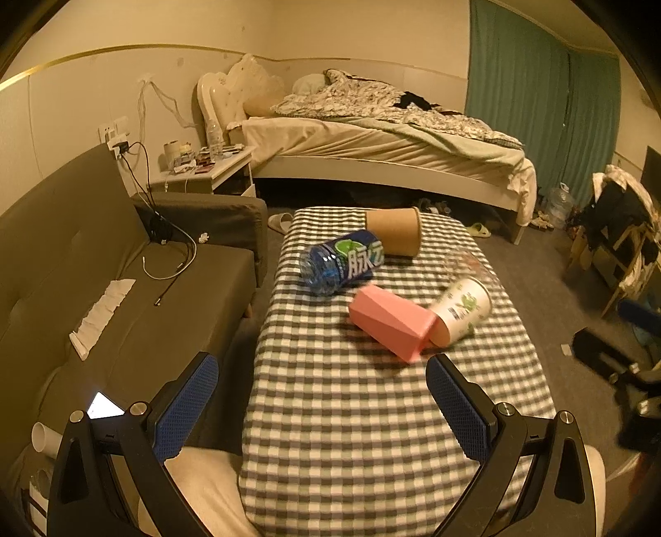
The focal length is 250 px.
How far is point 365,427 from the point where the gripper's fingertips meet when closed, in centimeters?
15.4

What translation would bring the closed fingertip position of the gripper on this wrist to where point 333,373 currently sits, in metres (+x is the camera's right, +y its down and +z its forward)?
(0.015, 0.066, 0.142)

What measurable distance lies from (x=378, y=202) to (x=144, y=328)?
1.533 m

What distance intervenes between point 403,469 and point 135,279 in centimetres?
85.5

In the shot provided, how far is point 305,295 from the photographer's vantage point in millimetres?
358

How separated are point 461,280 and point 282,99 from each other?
1.663 m

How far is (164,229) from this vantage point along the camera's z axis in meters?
0.801

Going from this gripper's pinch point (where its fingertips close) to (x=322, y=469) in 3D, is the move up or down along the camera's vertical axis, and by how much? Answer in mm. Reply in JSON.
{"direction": "down", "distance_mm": 141}

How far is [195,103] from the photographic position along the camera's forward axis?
1.068 meters

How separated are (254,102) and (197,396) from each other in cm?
185.8

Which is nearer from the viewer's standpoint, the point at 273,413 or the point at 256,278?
the point at 273,413

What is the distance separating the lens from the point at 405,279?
38.7 centimetres

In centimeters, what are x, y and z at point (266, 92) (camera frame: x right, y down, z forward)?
(-45.7, -160.4, 166.3)

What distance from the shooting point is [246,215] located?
2.433 ft

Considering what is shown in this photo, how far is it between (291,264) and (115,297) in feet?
2.058

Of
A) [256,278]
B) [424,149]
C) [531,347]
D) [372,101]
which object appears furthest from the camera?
[372,101]

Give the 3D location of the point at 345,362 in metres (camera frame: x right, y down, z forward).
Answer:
(0.029, 0.091, 0.282)

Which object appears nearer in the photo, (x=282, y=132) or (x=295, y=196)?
(x=282, y=132)

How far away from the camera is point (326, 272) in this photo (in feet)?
1.070

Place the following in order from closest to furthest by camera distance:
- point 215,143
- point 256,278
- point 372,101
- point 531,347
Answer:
point 531,347, point 256,278, point 215,143, point 372,101

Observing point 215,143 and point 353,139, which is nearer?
point 215,143

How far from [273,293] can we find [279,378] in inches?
5.26

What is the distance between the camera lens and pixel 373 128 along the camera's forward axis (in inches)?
46.31

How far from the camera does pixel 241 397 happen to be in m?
0.713

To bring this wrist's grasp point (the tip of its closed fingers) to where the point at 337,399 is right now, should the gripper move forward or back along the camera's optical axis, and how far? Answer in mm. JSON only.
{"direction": "forward", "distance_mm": 119}

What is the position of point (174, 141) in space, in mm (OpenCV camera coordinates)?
(-683, -662, 910)

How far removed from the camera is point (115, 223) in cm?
65.3
